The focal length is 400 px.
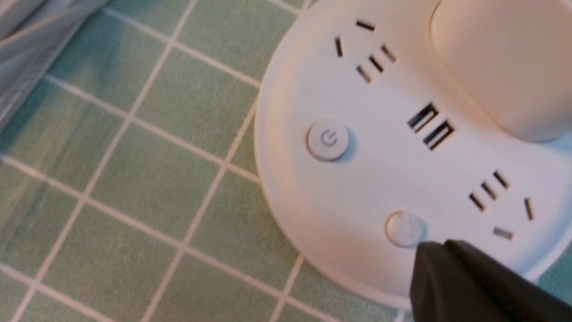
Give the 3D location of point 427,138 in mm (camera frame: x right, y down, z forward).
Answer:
(49, -11, 150)

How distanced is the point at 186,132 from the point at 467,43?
0.115 meters

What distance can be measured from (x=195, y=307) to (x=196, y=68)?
0.337ft

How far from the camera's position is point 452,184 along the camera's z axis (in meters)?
0.148

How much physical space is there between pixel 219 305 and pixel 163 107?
8.8 centimetres

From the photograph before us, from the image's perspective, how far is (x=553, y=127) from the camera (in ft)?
0.449

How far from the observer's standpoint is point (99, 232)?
169 millimetres

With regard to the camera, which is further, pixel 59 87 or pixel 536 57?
pixel 59 87

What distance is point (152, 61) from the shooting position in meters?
0.180

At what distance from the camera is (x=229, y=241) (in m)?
0.171

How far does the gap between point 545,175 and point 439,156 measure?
0.040 meters

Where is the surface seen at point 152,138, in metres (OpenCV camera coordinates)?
(-0.061, -0.013, 0.175)

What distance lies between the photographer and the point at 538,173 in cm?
15.0

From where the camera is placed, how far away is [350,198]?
0.480 feet

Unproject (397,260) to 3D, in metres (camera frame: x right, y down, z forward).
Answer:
(0.036, 0.033, 0.144)

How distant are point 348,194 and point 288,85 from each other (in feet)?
0.152

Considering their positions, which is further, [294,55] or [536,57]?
[294,55]

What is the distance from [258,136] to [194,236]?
2.09 inches

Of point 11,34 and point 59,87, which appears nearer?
point 11,34

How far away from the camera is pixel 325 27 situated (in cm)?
15.5

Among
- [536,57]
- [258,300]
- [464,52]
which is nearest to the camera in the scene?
[536,57]

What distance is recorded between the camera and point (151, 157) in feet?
0.572

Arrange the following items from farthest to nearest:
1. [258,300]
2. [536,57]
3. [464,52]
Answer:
[258,300], [464,52], [536,57]
